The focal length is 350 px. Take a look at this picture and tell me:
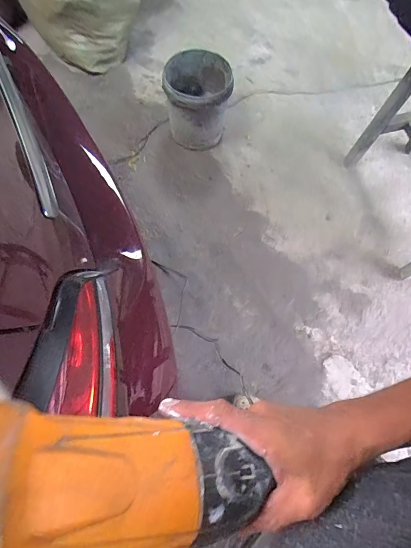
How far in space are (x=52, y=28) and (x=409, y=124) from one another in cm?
166.2

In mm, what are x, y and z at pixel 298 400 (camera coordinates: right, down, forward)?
(340, 465, 1276)

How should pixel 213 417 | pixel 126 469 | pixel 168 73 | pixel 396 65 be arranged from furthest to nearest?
pixel 396 65
pixel 168 73
pixel 213 417
pixel 126 469

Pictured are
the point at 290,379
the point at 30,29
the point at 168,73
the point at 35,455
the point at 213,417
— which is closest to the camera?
the point at 35,455

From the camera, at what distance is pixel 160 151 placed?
160.8 centimetres

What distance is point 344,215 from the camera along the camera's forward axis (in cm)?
160.3

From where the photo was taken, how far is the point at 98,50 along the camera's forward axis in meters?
1.67

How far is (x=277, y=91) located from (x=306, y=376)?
57.93 inches

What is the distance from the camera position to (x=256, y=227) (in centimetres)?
155.9

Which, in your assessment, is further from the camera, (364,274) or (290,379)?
(364,274)

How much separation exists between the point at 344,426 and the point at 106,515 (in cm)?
19.6

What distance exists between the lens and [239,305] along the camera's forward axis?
1.39 m

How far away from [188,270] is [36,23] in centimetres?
135.7

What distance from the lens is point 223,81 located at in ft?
4.84

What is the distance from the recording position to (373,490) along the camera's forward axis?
27.3 centimetres

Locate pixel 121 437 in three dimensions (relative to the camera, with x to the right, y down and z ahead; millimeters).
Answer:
(-48, 94, 197)

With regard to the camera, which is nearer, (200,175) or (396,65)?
(200,175)

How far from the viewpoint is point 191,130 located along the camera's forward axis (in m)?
1.53

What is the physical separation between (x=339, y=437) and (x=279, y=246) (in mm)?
1316

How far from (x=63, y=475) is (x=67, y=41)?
197.1 cm

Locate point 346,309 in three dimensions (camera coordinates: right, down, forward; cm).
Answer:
(57.5, 14.5, 144.3)

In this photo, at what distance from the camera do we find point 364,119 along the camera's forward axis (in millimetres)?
1933

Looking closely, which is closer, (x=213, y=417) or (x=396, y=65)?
(x=213, y=417)
